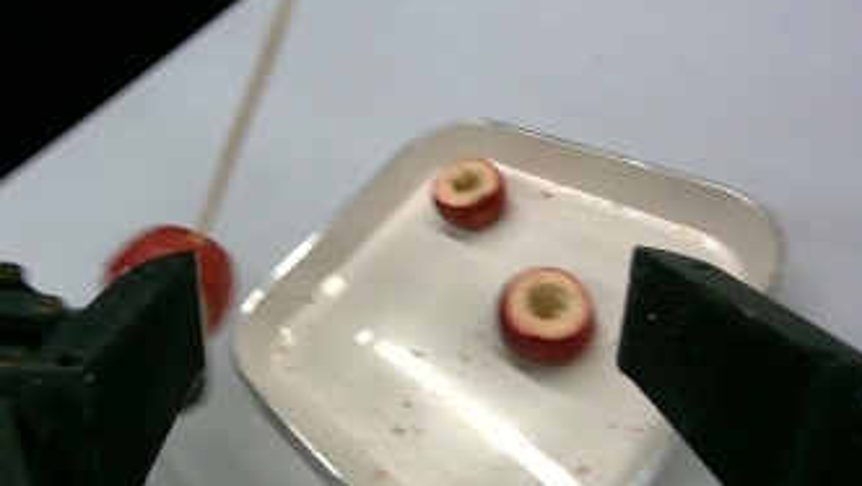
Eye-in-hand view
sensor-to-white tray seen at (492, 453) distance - 172 mm
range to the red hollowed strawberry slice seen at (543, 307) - 180 mm
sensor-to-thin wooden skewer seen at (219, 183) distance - 336 mm
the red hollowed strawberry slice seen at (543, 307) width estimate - 27 mm
